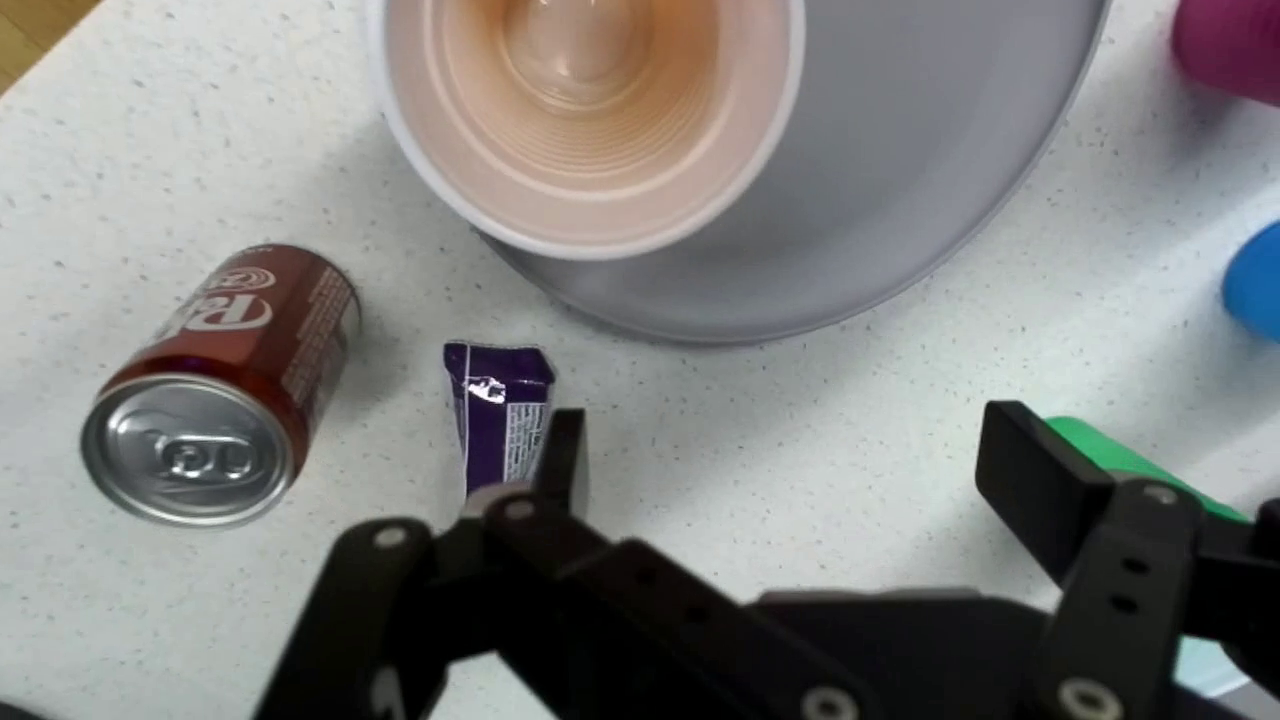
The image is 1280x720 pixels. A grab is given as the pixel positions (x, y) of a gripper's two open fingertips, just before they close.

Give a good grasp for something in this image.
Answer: [[97, 336], [341, 454]]

